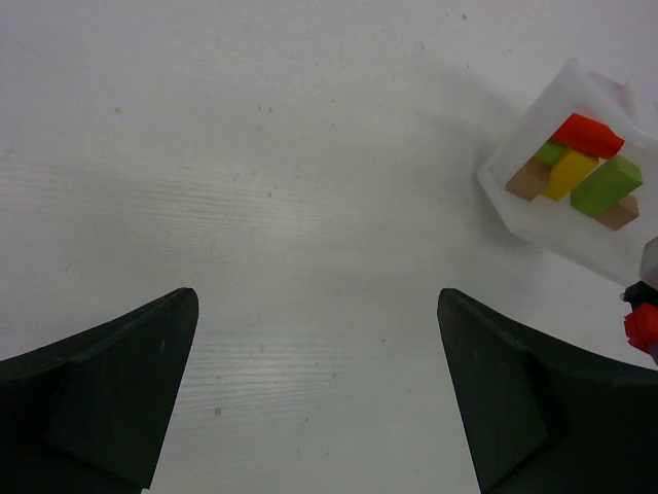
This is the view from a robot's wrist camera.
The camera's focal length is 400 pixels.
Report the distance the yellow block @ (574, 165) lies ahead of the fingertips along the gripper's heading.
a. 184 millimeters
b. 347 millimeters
a

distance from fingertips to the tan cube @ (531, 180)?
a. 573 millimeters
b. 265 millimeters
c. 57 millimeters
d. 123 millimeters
b

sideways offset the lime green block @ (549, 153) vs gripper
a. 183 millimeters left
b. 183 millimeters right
b

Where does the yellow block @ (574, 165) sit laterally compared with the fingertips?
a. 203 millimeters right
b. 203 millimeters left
a

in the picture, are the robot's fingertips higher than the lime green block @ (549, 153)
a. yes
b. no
b

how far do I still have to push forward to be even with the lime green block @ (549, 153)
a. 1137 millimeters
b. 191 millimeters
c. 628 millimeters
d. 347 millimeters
b

